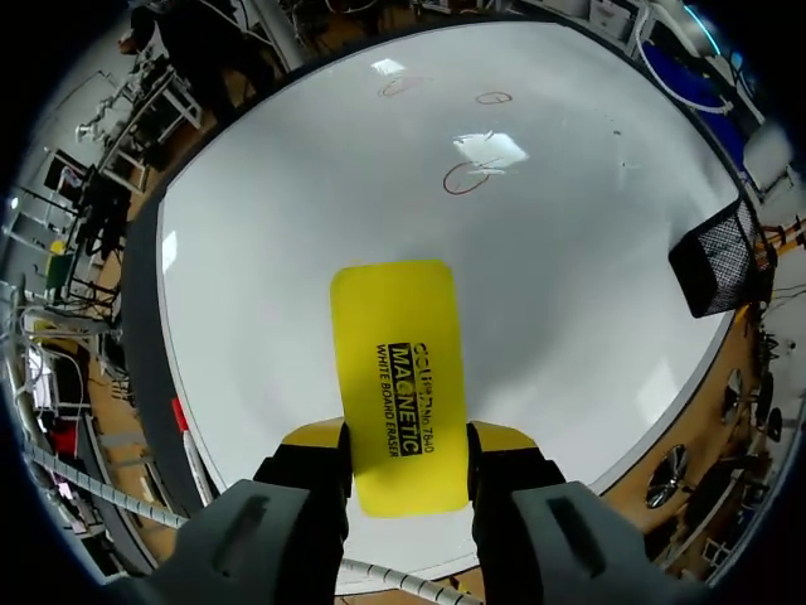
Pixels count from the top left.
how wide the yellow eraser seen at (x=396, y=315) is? 1.8 inches
